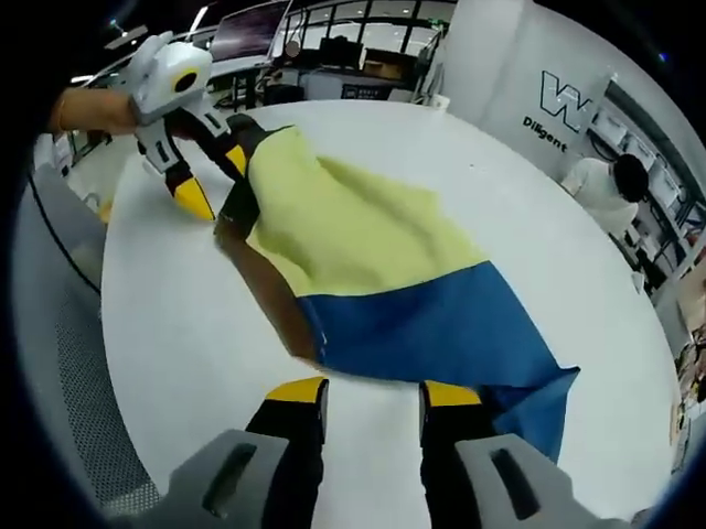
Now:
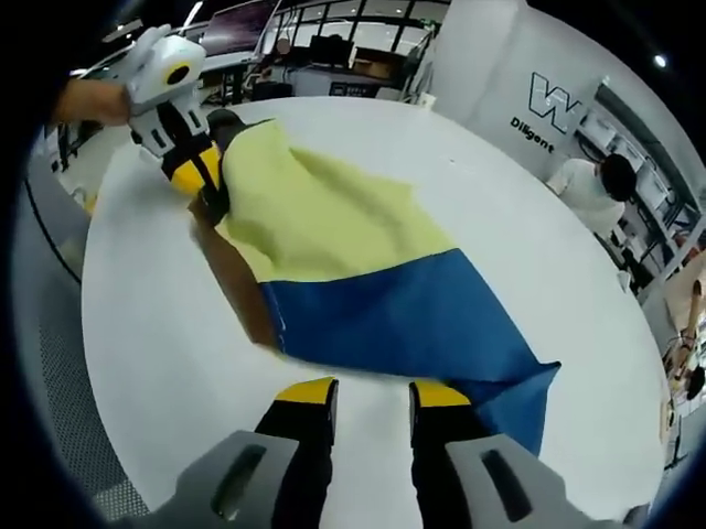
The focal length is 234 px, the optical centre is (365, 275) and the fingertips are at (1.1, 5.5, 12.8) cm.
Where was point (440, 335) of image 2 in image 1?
[471, 345]
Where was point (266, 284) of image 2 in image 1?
[304, 299]
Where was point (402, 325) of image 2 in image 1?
[435, 336]
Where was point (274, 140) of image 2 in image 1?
[298, 148]
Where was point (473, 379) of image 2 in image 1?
[499, 385]
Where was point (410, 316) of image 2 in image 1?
[443, 327]
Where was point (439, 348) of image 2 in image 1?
[469, 357]
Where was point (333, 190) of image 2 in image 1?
[362, 199]
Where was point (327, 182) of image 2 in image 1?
[355, 191]
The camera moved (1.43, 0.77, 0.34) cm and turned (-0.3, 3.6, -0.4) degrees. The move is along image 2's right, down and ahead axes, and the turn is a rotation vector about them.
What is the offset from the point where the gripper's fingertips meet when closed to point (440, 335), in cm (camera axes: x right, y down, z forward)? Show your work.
Match in image 1: (471, 345)
Lens distortion: too large to triangulate
Depth by eye ≈ 13.7 cm
Right of the camera ≈ 4.7 cm
Down from the camera ≈ 3.7 cm
Offset = (right, down, depth) - fingertips = (4.7, 3.7, 13.7) - (1.1, 5.5, 12.8) = (3.6, -1.8, 0.9) cm
Would the fingertips close on that exact spot? maybe
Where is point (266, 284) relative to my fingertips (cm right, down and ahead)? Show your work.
Match in image 1: (304, 299)
Lens distortion: too large to triangulate
Depth by eye ≈ 13.3 cm
Right of the camera ≈ -6.0 cm
Down from the camera ≈ 0.6 cm
Offset = (right, down, depth) - fingertips = (-6.0, 0.6, 13.3) - (1.1, 5.5, 12.8) = (-7.1, -4.9, 0.5) cm
Would the fingertips close on that exact spot? no
